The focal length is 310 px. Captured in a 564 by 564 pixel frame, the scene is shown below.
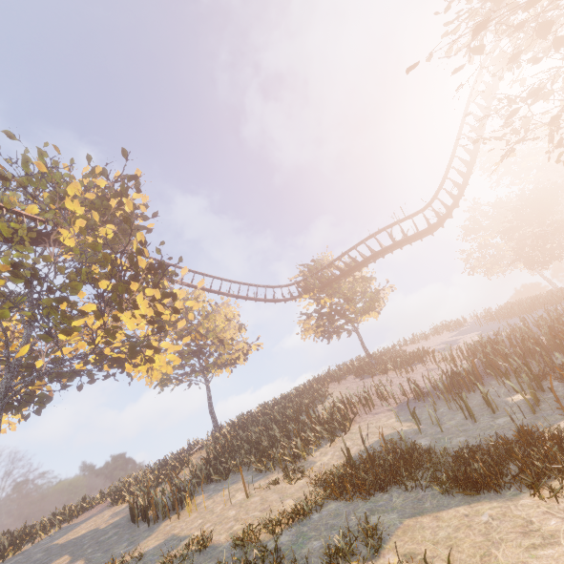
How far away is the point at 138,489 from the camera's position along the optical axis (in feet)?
63.3

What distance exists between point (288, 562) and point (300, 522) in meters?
2.12

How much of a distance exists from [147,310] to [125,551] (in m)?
8.69

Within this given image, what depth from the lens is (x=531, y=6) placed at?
265 inches

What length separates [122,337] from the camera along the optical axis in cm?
1511

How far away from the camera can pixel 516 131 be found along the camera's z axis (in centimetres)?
1097

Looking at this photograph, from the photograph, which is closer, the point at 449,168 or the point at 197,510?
the point at 197,510

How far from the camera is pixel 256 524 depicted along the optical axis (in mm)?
8813

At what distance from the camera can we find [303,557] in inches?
247

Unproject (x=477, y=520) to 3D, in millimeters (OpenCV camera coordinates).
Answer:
(3311, 4031, 5269)

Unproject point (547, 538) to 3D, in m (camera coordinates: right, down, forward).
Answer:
(3.67, 3.54, 4.30)

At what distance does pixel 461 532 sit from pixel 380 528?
167 cm

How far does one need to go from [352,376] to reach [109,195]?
981 inches

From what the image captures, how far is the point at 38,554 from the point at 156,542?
9932 mm

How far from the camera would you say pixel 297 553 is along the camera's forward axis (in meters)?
6.50

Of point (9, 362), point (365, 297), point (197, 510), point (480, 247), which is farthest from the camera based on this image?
point (480, 247)

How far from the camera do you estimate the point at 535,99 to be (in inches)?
333

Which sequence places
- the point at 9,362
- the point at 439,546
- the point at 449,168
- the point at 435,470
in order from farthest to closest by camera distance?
the point at 449,168 → the point at 9,362 → the point at 435,470 → the point at 439,546

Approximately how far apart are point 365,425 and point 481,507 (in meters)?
9.04

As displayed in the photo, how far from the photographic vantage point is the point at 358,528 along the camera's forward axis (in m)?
6.17

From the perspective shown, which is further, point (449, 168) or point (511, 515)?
point (449, 168)

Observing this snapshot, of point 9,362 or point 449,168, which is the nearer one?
point 9,362

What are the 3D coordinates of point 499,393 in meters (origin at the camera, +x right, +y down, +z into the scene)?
(7.83, 4.01, 11.06)
